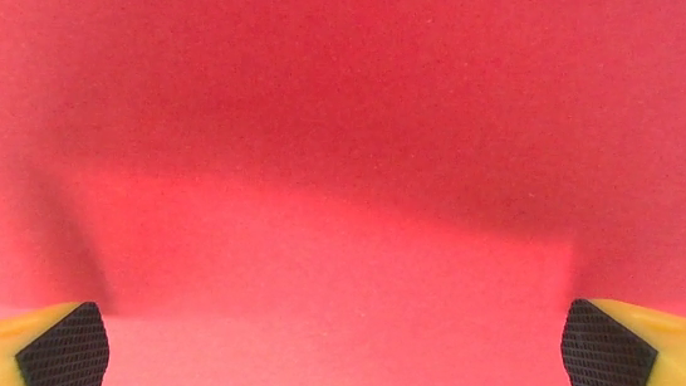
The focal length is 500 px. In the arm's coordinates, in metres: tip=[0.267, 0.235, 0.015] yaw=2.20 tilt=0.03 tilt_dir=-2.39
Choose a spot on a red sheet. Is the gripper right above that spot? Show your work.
Red sheet: pixel (324, 106)
Where the gripper would land: (333, 303)
Offset right in the picture ≈ -0.001 m
Offset up in the picture ≈ 0.041 m
Picture right, in the arm's axes = (cos(yaw), sin(yaw)) = (cos(2.20), sin(2.20)) = (-0.589, 0.808)
Picture up, in the arm's axes = (-sin(yaw), cos(yaw)) = (-0.808, -0.589)
Move = offset right × picture right + offset up × picture up = -0.001 × (-0.589, 0.808) + 0.041 × (-0.808, -0.589) = (-0.033, -0.025) m
Goal = tip + move = (0.267, 0.235) + (-0.033, -0.025) = (0.234, 0.210) m
Length of the move = √((-0.033)² + (-0.025)²) = 0.041 m
Lined up (within 0.02 m)? 0.041 ≥ 0.02, so no
